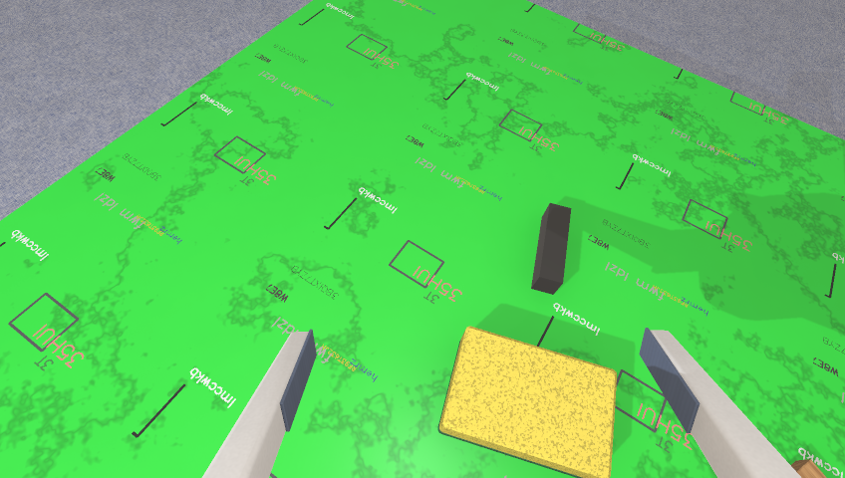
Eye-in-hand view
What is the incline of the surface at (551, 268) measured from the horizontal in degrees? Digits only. 0
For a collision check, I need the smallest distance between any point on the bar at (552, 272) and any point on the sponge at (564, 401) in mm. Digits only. 49
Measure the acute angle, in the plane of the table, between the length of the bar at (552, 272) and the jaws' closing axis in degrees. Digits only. 76
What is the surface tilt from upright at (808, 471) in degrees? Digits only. 89
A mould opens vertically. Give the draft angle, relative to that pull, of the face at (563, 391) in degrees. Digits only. 90
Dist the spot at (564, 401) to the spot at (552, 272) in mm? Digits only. 84
